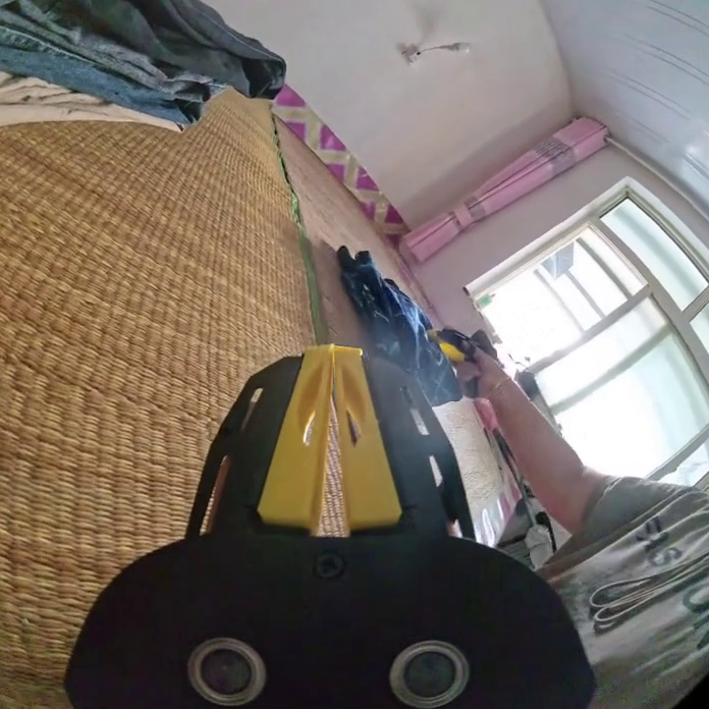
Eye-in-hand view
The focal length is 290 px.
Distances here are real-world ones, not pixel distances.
Estimate the distance that separates the spot at pixel column 389, row 502 and the spot at pixel column 389, row 510.
0.2 cm

Does the spot at pixel column 426, row 583 appear closer to the camera than the spot at pixel column 389, row 502 in this picture?
A: Yes
B: No
A

Which is at a greater distance from the camera, the spot at pixel column 258, row 482 or the spot at pixel column 268, row 573?
A: the spot at pixel column 258, row 482
B: the spot at pixel column 268, row 573
A

How far is the spot at pixel column 378, row 577 from me, looking through this camera?
A: 2.8 cm
B: 4.6 cm
B

Guess how far the spot at pixel column 389, row 510 is from the lens.
A: 11.8 cm
B: 21.5 cm
C: 6.5 cm
D: 3.6 cm
C

How much distance separates the camera from the spot at pixel column 433, row 511?
A: 1.8 cm
B: 6.4 cm
C: 1.0 cm
D: 3.4 cm
B

